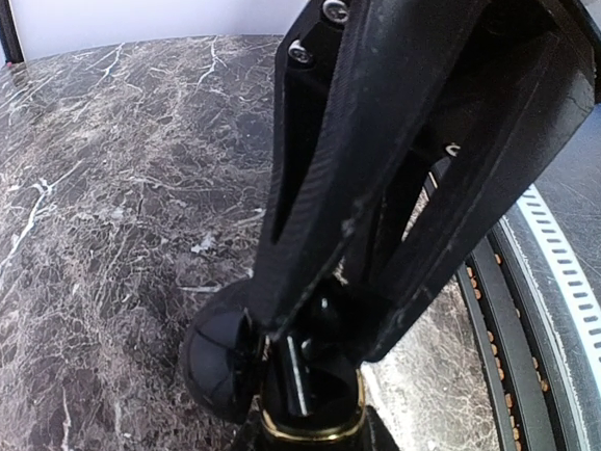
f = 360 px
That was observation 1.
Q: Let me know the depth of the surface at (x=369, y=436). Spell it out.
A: three inches
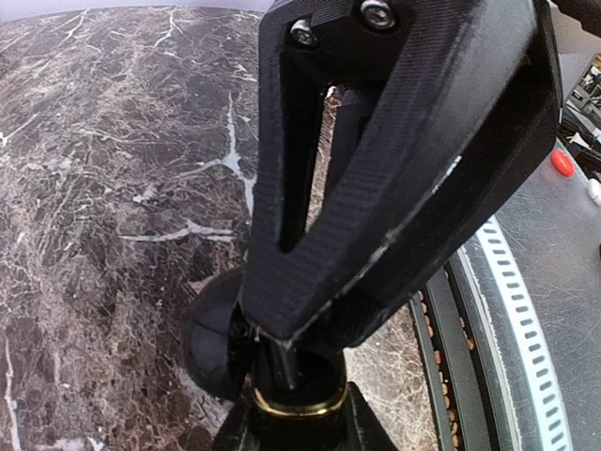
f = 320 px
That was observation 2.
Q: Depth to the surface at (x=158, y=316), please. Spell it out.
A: six inches
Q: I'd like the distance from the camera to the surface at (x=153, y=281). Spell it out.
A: seven inches
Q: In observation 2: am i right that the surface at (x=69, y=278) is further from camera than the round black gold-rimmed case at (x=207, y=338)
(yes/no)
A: yes
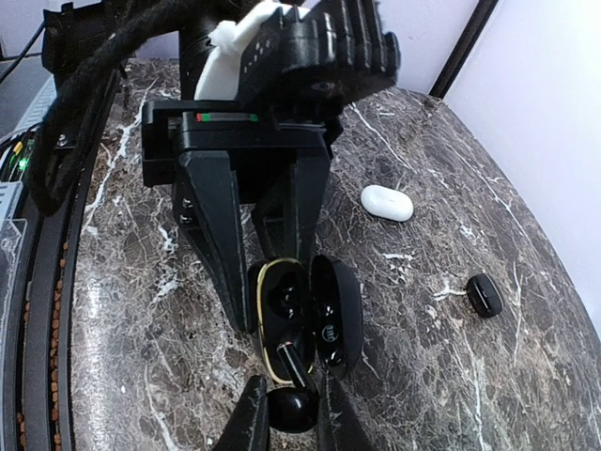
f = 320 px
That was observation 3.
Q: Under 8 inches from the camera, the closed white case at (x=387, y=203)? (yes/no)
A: no
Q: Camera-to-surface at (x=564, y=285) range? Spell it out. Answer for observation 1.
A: nine inches
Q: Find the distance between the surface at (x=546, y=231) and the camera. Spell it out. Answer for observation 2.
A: eleven inches
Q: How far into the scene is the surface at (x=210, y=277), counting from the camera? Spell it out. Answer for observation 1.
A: nine inches
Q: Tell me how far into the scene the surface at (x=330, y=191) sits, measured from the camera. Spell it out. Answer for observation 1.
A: two inches
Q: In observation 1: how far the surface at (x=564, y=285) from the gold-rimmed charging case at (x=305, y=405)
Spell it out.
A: ten inches
